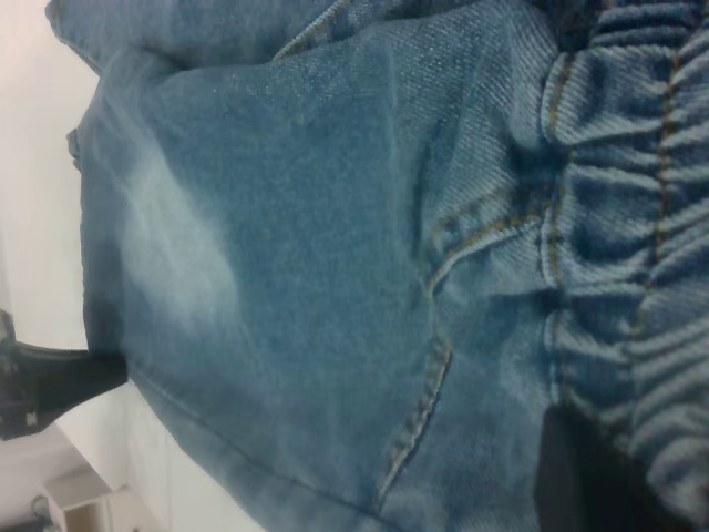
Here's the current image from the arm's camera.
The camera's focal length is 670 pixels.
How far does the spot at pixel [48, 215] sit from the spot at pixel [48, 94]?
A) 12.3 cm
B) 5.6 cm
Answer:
A)
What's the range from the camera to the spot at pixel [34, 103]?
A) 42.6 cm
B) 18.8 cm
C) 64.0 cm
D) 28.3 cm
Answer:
C)
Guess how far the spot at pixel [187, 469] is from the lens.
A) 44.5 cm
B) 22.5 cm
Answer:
A)
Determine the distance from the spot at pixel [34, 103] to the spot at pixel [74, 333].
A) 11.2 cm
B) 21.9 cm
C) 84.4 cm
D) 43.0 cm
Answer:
B)
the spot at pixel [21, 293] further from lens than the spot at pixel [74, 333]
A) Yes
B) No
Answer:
A)
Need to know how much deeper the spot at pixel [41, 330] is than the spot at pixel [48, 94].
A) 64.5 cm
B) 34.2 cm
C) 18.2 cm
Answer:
C)
